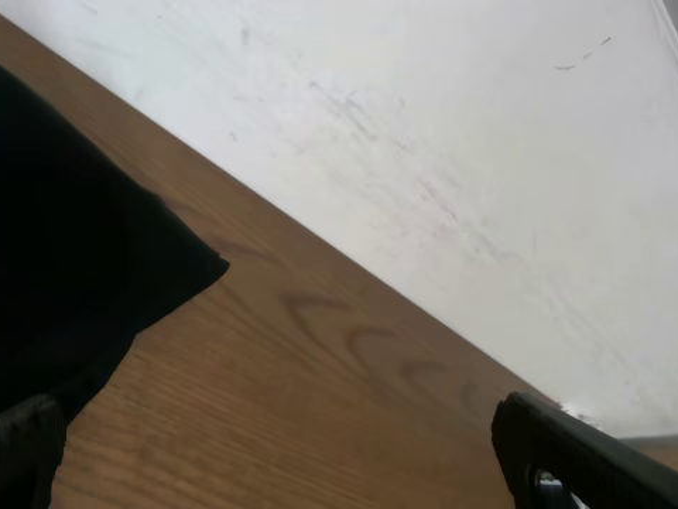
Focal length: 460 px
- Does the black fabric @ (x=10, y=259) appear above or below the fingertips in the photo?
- Above
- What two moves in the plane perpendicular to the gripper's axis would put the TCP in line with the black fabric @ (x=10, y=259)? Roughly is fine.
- 0.14 meters to the left and 0.04 meters down
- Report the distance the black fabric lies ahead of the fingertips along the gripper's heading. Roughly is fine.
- About 0.15 meters
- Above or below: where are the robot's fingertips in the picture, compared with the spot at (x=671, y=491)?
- Above
